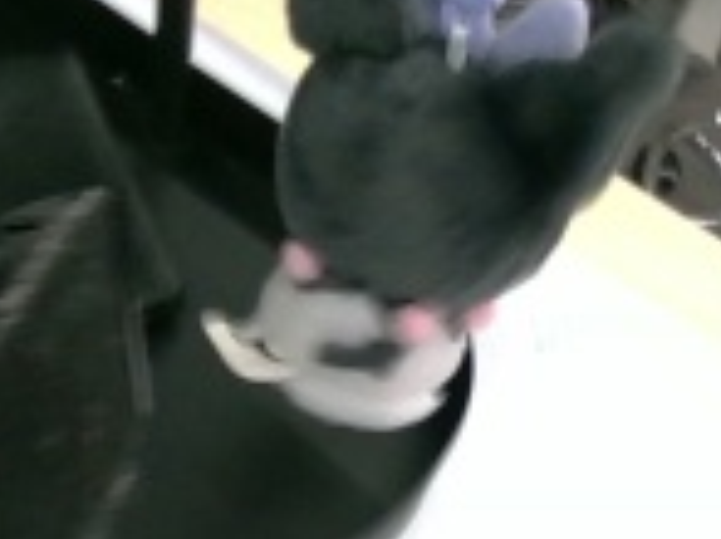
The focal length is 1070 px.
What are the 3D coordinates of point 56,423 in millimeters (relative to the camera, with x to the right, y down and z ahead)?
(-26, 14, 93)

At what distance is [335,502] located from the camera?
28.8 cm

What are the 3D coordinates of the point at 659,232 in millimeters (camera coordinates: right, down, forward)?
(120, -14, 422)

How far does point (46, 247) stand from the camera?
9.7 centimetres

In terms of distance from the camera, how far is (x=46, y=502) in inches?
3.56

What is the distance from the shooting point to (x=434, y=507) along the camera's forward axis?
313mm

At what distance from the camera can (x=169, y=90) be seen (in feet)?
1.119

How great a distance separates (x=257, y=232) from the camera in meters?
0.342

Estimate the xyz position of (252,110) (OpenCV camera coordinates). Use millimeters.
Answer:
(-33, -50, 338)

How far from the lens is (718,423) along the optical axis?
35.7cm

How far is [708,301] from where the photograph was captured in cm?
40.2

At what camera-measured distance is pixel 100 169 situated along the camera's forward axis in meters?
0.329
